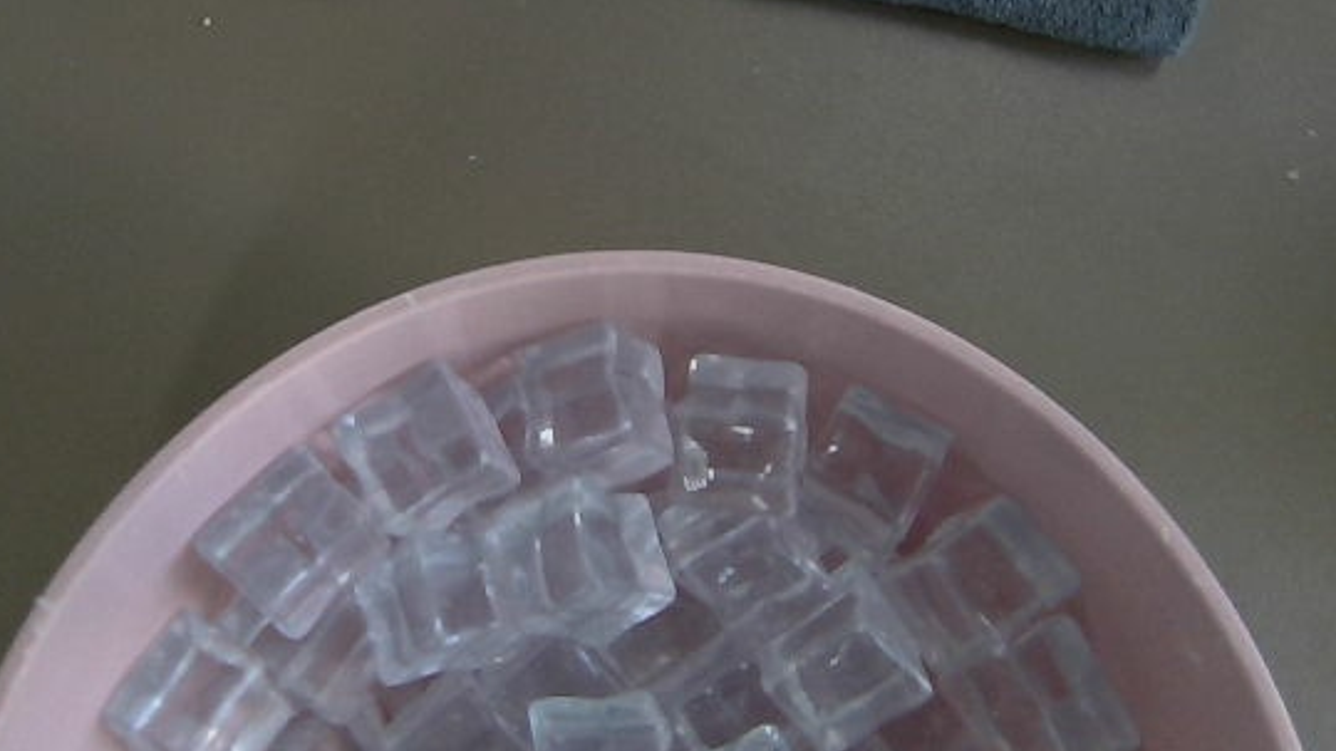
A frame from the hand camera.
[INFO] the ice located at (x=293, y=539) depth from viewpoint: 0.20 meters
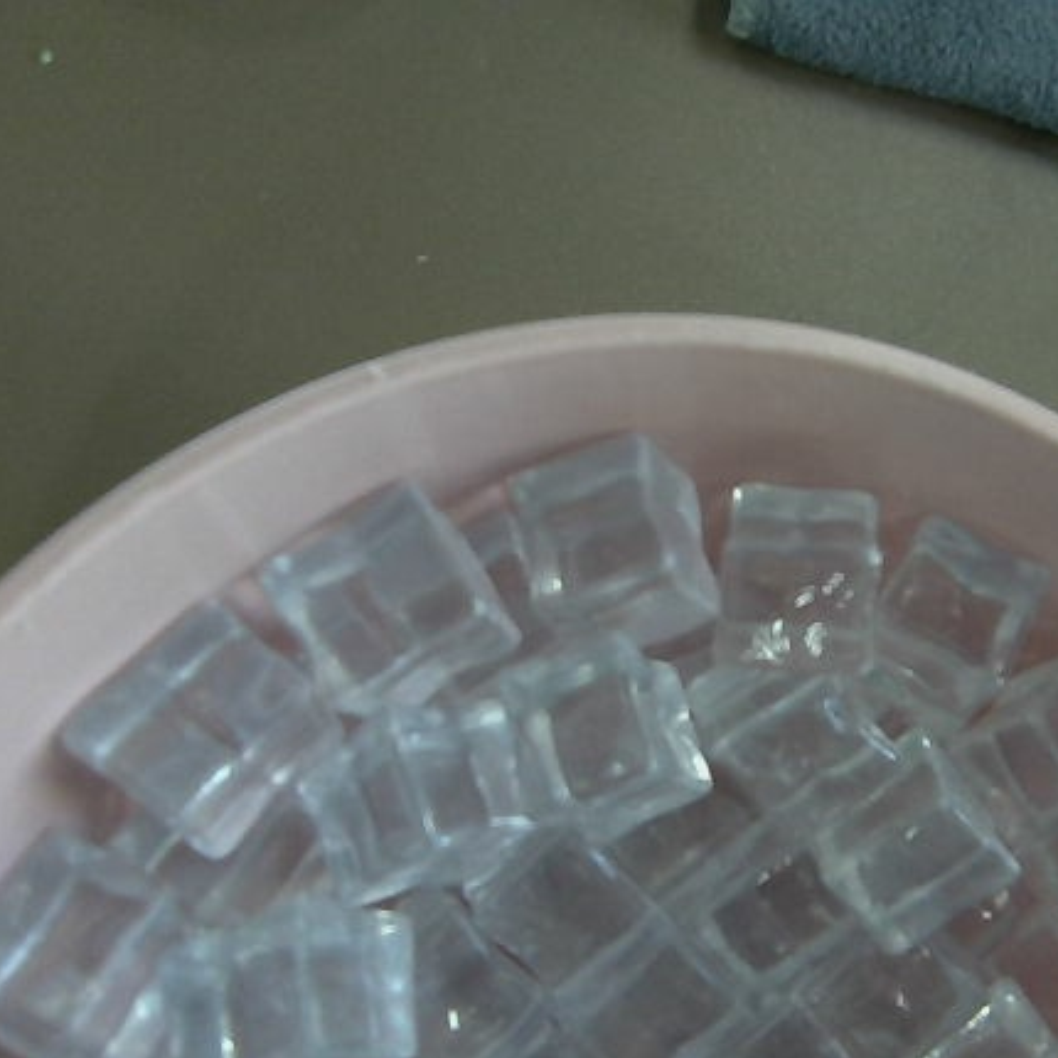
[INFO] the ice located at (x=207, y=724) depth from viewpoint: 0.14 meters
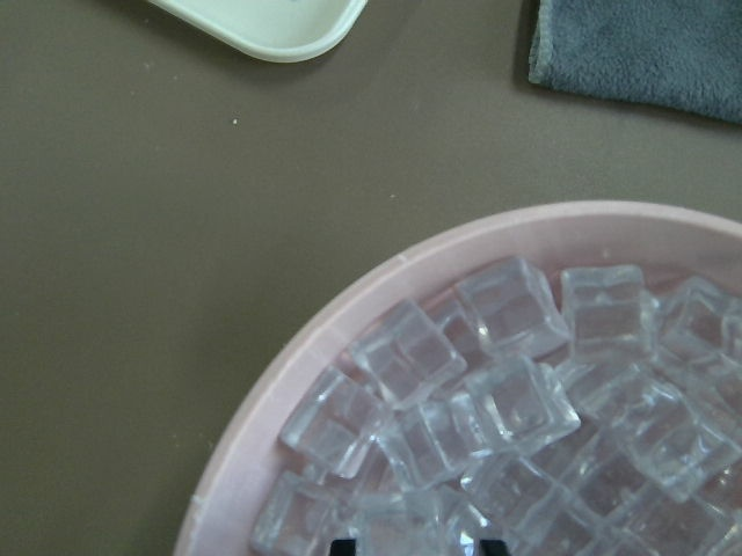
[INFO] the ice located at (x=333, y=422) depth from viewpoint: 0.16 meters
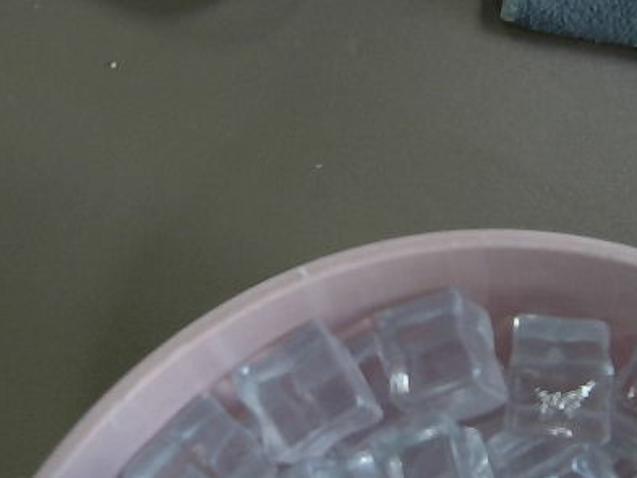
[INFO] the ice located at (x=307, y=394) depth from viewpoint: 0.16 meters
